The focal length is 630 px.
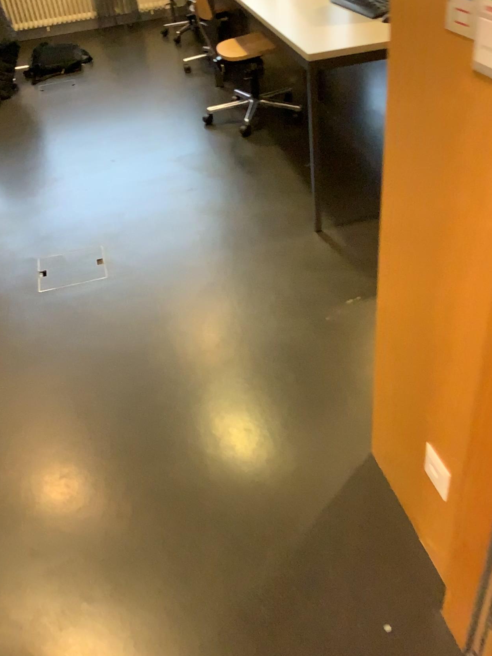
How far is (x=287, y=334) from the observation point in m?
2.20

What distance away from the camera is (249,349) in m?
2.15

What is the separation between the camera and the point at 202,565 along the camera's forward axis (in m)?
1.53

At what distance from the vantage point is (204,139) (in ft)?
12.2

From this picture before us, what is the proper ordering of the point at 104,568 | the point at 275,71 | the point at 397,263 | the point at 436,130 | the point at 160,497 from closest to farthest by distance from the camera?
the point at 436,130 → the point at 397,263 → the point at 104,568 → the point at 160,497 → the point at 275,71

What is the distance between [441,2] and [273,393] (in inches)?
50.6

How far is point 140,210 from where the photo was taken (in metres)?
3.06

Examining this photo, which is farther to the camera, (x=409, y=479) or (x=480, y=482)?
(x=409, y=479)

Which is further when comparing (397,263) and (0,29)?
(0,29)

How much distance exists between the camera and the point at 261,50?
3685mm

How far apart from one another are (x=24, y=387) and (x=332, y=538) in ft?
3.78

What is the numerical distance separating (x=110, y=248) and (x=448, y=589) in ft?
6.60

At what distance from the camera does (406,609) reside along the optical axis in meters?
1.39

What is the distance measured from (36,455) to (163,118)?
283 centimetres

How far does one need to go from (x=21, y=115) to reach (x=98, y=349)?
289 cm

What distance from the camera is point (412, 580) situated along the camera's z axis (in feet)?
4.72

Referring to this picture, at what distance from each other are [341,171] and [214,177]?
655 mm

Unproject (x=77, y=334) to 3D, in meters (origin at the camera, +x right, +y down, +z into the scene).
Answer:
(-0.62, 0.02, 2.32)

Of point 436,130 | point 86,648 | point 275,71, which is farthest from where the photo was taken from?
point 275,71

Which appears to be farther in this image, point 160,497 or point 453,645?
point 160,497

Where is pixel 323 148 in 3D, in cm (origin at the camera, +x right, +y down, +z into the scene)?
(42, -98, 343)

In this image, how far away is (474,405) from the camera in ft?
3.28

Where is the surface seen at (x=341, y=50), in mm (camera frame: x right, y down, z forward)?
(360, -1048, 2373)
